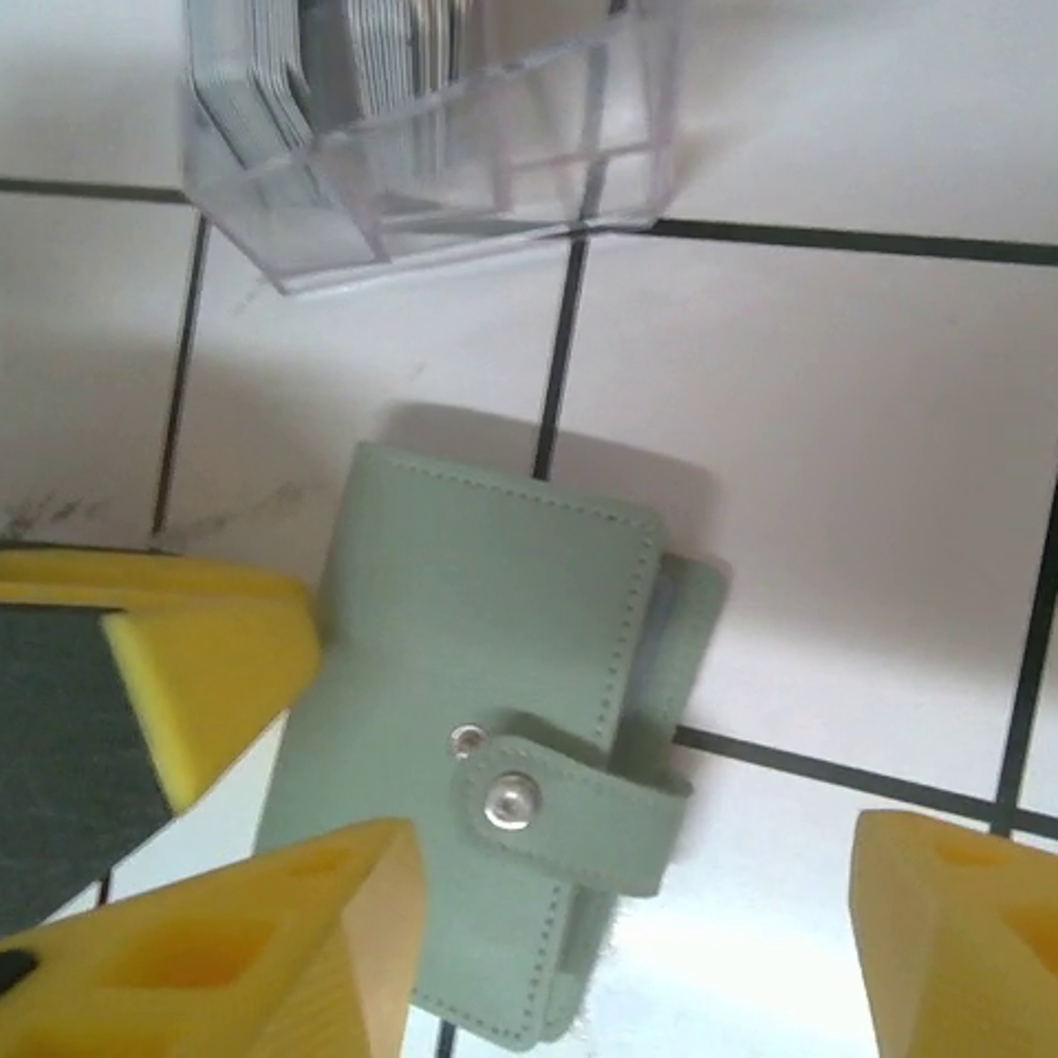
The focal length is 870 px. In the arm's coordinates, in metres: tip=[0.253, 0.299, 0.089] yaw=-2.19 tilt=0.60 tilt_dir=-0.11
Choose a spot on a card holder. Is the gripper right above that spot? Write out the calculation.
Card holder: pixel (516, 629)
Going straight down, the gripper lands at: (765, 734)
Gap right in the picture ≈ -0.044 m
Gap up in the picture ≈ 0.022 m
Picture right, in the arm's axes = (cos(yaw), sin(yaw)) = (cos(-2.19), sin(-2.19)) = (-0.580, -0.814)
Picture up, in the arm's axes = (-sin(yaw), cos(yaw)) = (0.814, -0.580)
Move = gap right * picture right + gap up * picture up = -0.044 * (-0.580, -0.814) + 0.022 * (0.814, -0.580) = (0.043, 0.023) m
New position = tip + move = (0.253, 0.299) + (0.043, 0.023) = (0.296, 0.322) m
Distance to move = sqrt(0.043^2 + 0.023^2) = 0.049 m
Lined up (within 0.02 m)? 0.049 >= 0.02, so no
